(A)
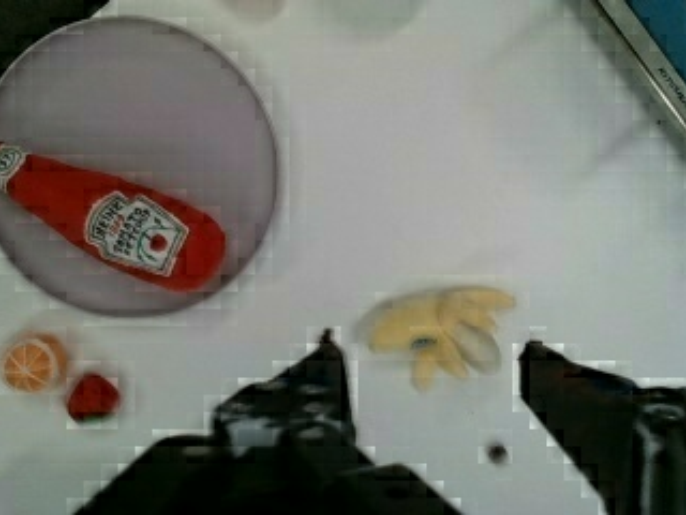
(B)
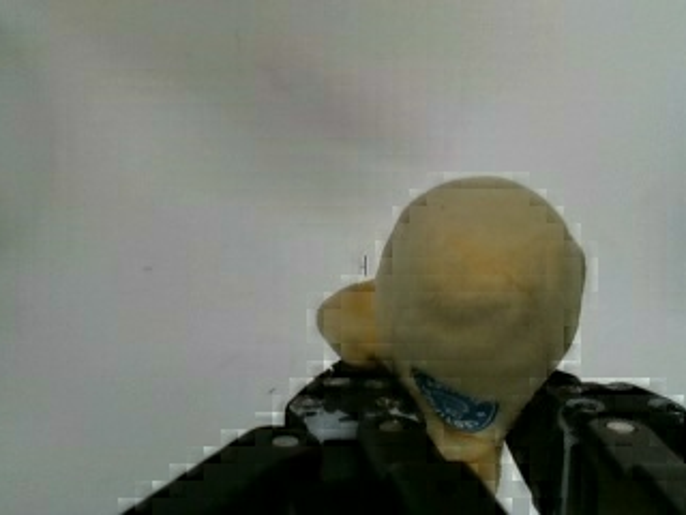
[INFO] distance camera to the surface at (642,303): 309 mm.
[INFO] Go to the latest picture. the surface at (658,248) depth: 311 mm.
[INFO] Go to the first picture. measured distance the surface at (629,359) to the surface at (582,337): 46 mm.
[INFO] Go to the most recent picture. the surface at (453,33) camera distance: 304 mm.
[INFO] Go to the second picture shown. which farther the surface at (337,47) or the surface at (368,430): The surface at (337,47).
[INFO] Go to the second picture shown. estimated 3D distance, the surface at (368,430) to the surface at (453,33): 237 mm.
